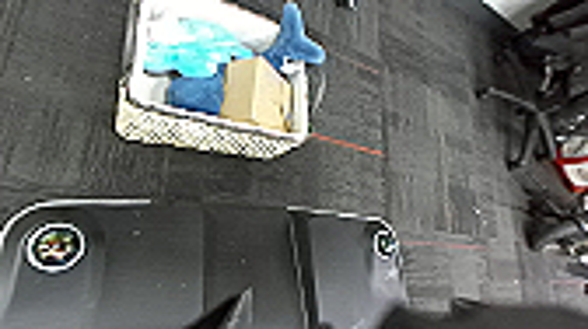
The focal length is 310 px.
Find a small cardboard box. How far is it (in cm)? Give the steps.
Position in the image: (257, 92)
Edges: (254, 125), (261, 58)
Size in pixels = sqrt((261 - 254)^2 + (125 - 58)^2) = 67 px
Physical size: about 13.8 cm
Depth = focal length * physical size / size in pixels = 310 * 13.8 / 67 = 63.9 cm
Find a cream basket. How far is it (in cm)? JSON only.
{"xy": [204, 134], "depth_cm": 66.1}
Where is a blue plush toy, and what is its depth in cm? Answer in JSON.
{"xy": [292, 40], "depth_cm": 72.8}
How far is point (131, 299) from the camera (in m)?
0.39
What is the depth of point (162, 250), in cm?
42.7
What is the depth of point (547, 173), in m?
1.86
